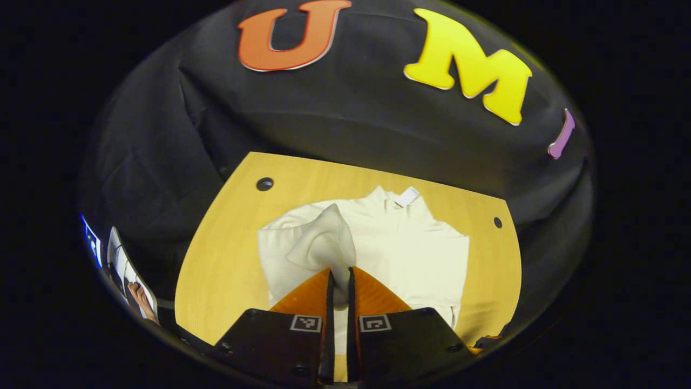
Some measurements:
Compared with the spot at pixel <464, 140>, the spot at pixel <250, 200> is farther from the lens by 9.5 centimeters.
Along the camera's viewing axis, the spot at pixel <359, 242> is 38.2 centimeters out.
Relative to the spot at pixel <472, 122>, the spot at pixel <318, 179> is further back by 22.0 centimeters.
Relative to the camera, the spot at pixel <330, 315> sits at a depth of 7.4 centimeters.
The spot at pixel <222, 152> appears at a camera distance of 57.0 centimeters.
Between the spot at pixel <222, 152> and the spot at pixel <359, 242>, the distance is 67.1 centimeters.
